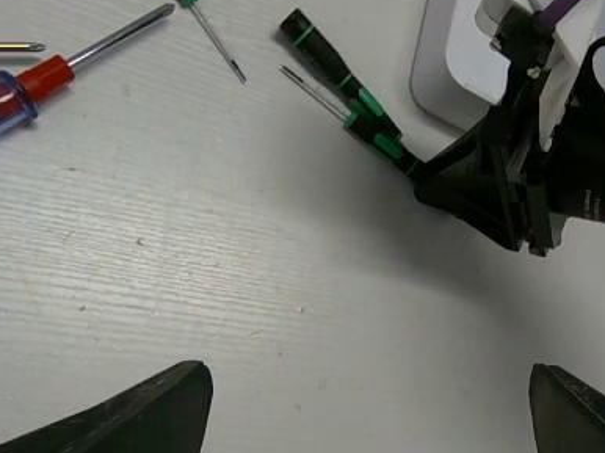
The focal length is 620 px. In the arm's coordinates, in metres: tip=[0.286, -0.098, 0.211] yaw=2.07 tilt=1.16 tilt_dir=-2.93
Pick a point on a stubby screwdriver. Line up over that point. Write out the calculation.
Stubby screwdriver: pixel (298, 28)
Where the gripper would land: (173, 401)
Error right in the picture ≈ 0.052 m
Error up in the picture ≈ 0.218 m
Picture right, in the arm's axes = (cos(yaw), sin(yaw)) = (cos(2.07), sin(2.07)) = (-0.479, 0.878)
Picture up, in the arm's axes = (-sin(yaw), cos(yaw)) = (-0.878, -0.479)
Move = error right × picture right + error up × picture up = 0.052 × (-0.479, 0.878) + 0.218 × (-0.878, -0.479) = (-0.216, -0.059) m
Goal = tip + move = (0.286, -0.098) + (-0.216, -0.059) = (0.070, -0.157) m
Distance to move = √((-0.216)² + (-0.059)²) = 0.224 m
Already lined up (within 0.02 m)? 0.224 ≥ 0.02, so no
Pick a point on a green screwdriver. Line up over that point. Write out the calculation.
Green screwdriver: pixel (358, 121)
Where the gripper would land: (173, 401)
Error right in the picture ≈ 0.095 m
Error up in the picture ≈ 0.172 m
Picture right, in the arm's axes = (cos(yaw), sin(yaw)) = (cos(2.07), sin(2.07)) = (-0.479, 0.878)
Picture up, in the arm's axes = (-sin(yaw), cos(yaw)) = (-0.878, -0.479)
Move = error right × picture right + error up × picture up = 0.095 × (-0.479, 0.878) + 0.172 × (-0.878, -0.479) = (-0.197, 0.001) m
Goal = tip + move = (0.286, -0.098) + (-0.197, 0.001) = (0.089, -0.097) m
Distance to move = √((-0.197)² + 0.001²) = 0.197 m
Already lined up (within 0.02 m)? 0.197 ≥ 0.02, so no
